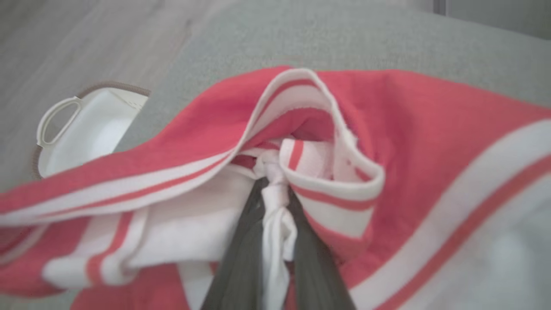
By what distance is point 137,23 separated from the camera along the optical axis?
2.321 feet

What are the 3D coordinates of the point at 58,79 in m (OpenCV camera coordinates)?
(-0.735, -0.286, 0.670)

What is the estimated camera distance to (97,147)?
44.4 cm

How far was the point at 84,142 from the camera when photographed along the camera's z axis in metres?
0.436

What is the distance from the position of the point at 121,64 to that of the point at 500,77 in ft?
2.852

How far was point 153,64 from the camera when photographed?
643 millimetres

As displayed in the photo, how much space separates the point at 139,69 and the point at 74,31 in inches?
15.71

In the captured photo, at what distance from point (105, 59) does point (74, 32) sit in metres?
0.242

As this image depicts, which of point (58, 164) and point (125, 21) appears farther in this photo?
point (125, 21)

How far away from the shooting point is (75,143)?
427 millimetres

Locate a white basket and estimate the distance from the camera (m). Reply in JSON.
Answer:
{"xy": [86, 129], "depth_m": 0.441}

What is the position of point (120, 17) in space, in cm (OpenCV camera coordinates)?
(-56.8, -54.0, 73.4)

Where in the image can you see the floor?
[65,34]

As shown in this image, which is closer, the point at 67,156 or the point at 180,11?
the point at 67,156

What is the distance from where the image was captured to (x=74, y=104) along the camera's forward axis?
42.7cm

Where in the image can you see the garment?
(408, 129)

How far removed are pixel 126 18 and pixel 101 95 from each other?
1.656 ft

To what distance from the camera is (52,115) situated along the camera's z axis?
0.402 meters

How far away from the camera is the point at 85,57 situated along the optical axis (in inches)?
26.99

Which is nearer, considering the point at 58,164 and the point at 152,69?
the point at 58,164
